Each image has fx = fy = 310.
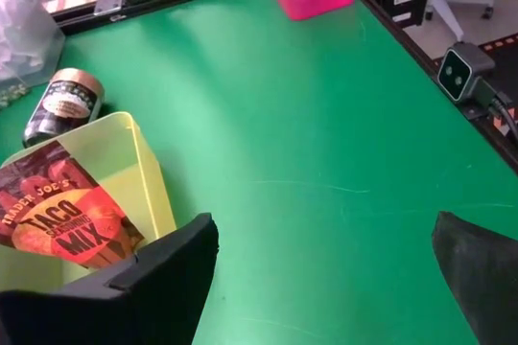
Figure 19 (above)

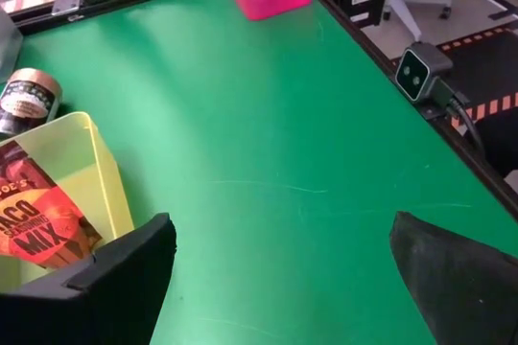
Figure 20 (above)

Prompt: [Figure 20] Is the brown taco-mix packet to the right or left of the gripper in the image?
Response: left

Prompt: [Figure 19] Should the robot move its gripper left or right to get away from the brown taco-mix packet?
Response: right

